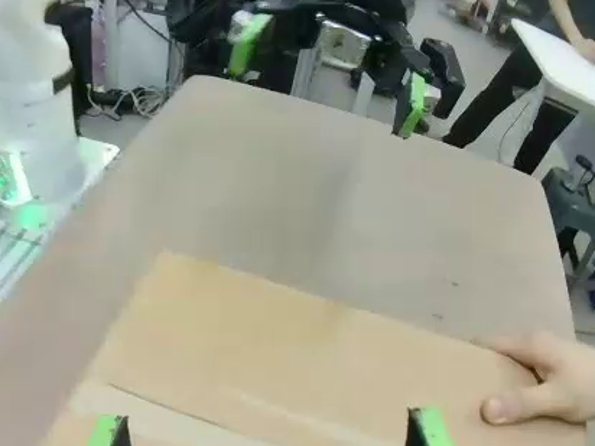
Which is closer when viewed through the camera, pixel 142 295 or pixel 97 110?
pixel 142 295

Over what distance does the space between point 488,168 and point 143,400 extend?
0.661m

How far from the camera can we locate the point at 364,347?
1.147 ft

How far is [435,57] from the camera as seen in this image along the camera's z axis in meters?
0.343

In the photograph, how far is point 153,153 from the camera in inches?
24.84

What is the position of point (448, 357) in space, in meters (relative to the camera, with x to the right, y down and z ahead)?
(0.110, 0.094, 0.358)

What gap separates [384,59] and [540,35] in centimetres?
162.7

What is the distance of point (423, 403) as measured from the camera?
0.325 metres

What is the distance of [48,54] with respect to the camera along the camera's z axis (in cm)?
58.8

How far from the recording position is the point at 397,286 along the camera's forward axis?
1.769ft

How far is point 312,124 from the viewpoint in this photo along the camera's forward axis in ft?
2.513

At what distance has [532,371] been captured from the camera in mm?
364

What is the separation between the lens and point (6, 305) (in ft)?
1.369

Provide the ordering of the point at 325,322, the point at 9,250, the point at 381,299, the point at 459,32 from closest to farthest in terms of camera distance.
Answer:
the point at 325,322 → the point at 381,299 → the point at 9,250 → the point at 459,32

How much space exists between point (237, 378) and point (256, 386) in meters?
0.012

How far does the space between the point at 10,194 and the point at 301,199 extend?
0.416 m

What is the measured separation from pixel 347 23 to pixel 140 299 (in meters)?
0.230

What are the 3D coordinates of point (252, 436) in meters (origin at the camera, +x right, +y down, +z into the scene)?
(-0.025, 0.122, 0.281)

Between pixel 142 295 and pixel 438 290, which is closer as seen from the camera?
pixel 142 295

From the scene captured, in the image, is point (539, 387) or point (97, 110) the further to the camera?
point (97, 110)

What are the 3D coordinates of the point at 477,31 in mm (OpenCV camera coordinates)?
(1717, -1823, 4563)

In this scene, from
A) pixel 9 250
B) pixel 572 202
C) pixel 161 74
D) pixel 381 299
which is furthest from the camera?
pixel 161 74

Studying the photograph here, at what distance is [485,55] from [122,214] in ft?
13.469
